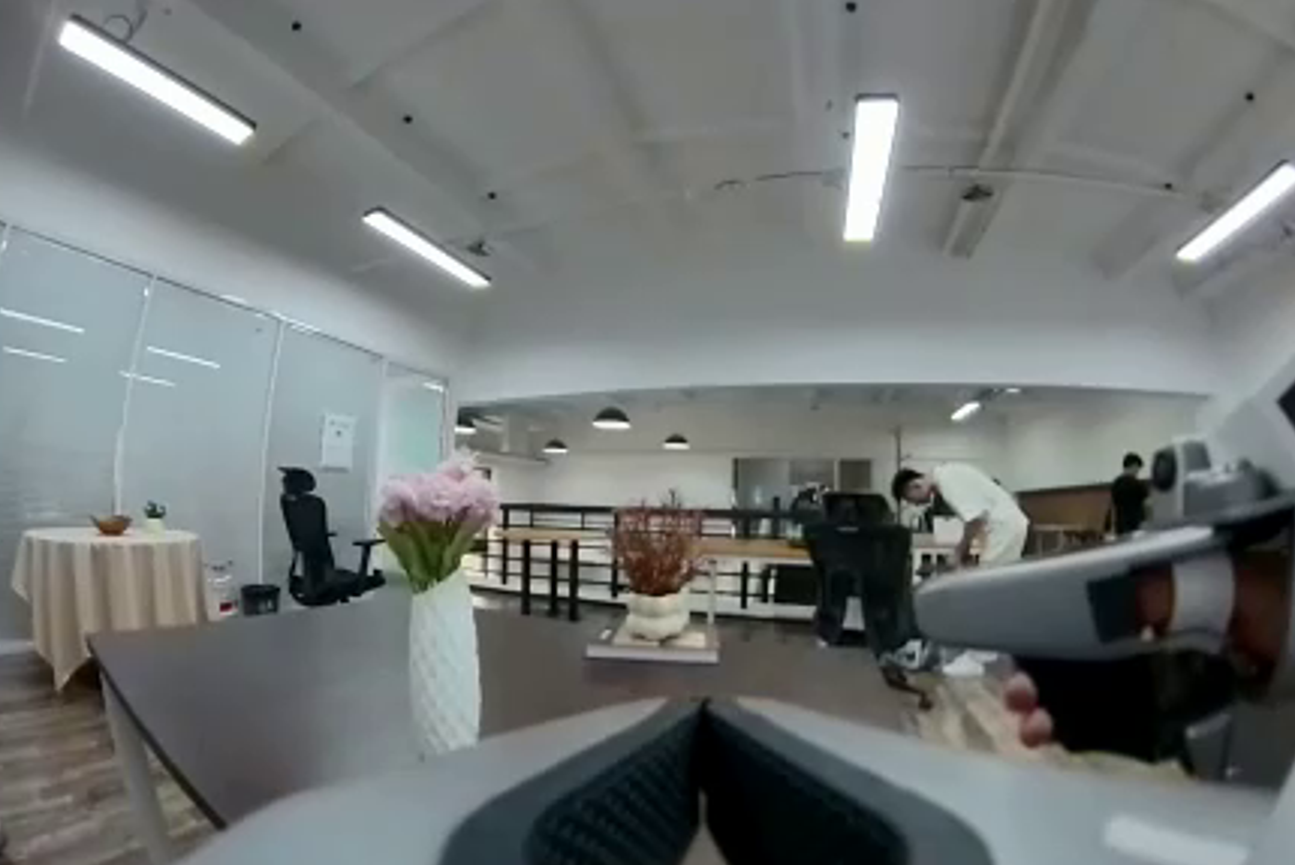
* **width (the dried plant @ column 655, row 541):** 15.1 cm
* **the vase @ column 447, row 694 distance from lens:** 38.2 cm
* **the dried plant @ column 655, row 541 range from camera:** 78.5 cm
